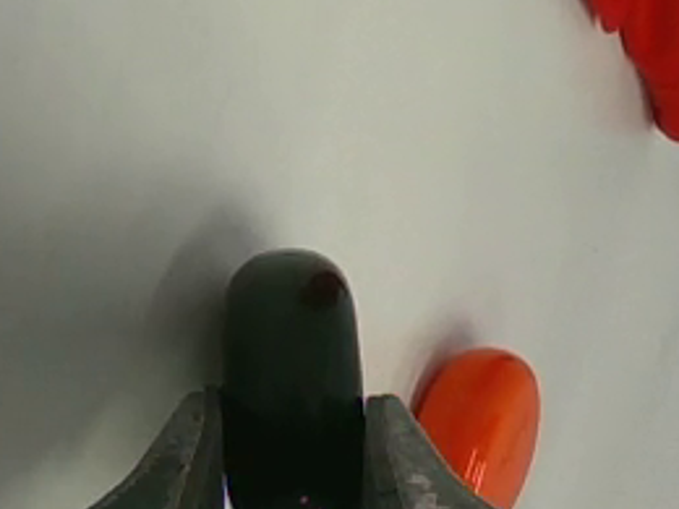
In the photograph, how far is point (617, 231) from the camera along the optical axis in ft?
1.213

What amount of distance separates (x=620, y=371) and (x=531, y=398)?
171mm

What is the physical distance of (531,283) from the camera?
30.1 cm

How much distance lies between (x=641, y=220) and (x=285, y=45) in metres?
0.259

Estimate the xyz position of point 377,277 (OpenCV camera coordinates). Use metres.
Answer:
(0.008, 0.005, 0.216)

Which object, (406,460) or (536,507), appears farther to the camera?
(536,507)

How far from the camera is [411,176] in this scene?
0.724 feet

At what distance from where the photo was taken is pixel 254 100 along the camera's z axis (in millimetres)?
167

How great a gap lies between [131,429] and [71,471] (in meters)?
0.013

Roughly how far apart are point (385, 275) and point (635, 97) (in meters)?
0.177

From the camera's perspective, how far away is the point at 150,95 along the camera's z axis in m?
0.145

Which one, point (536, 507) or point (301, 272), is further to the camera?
point (536, 507)

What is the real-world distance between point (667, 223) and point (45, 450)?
1.131 feet

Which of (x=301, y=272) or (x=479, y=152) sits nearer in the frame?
(x=301, y=272)

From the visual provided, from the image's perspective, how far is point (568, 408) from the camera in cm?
35.9

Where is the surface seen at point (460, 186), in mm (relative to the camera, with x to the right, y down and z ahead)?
(29, -16, 244)

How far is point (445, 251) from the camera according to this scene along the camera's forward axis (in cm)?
24.3

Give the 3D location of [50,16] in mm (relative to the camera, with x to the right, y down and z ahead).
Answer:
(-36, -30, 127)

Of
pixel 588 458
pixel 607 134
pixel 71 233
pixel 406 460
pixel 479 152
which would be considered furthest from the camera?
pixel 588 458

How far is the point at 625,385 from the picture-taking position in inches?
16.81

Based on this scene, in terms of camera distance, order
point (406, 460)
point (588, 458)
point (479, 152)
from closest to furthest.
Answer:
point (406, 460), point (479, 152), point (588, 458)

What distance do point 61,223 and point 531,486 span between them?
0.242 meters

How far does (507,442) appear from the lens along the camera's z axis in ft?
0.800
